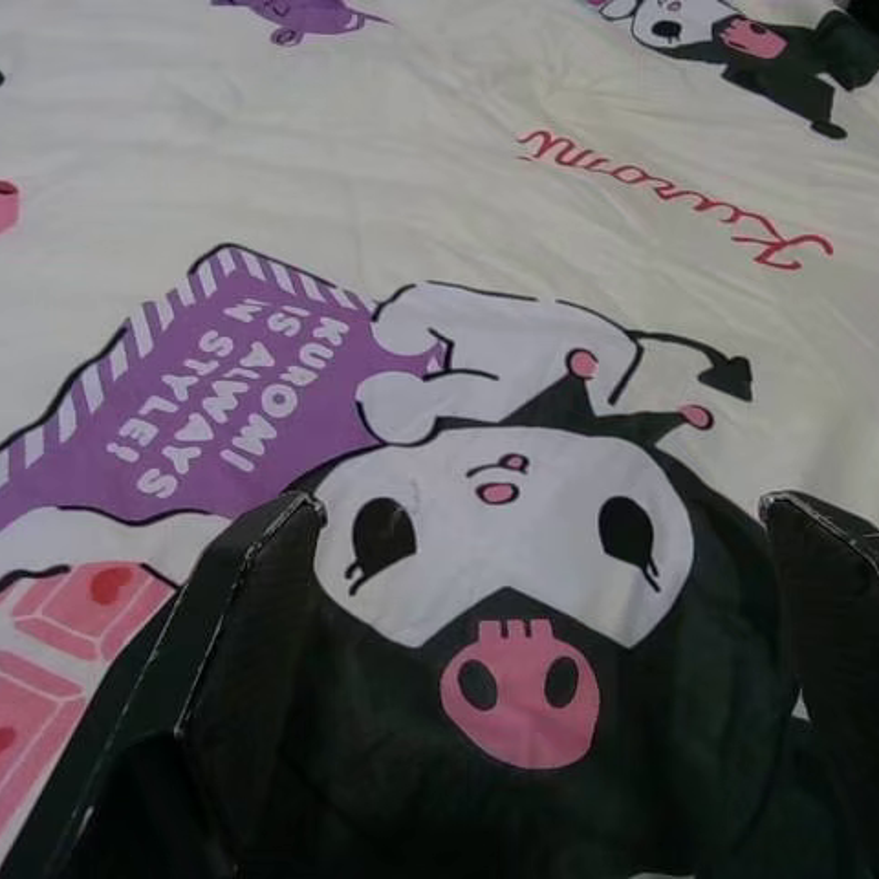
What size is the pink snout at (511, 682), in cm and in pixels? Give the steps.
True size: about 3.5 cm
Opposite edges: (471, 642), (583, 754)
Size in the image = sqrt((583 - 471)^2 + (754 - 642)^2) = 158 px
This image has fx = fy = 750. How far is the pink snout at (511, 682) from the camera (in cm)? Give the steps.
Distance = focal length * true size / size in the image = 750 * 3.5 / 158 = 16.6 cm
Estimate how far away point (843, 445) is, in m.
0.244
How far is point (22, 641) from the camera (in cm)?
15.3
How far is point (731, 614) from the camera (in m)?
0.197
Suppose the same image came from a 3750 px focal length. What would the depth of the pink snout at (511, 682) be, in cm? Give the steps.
Distance = focal length * true size / size in the image = 3750 * 3.5 / 158 = 83.1 cm
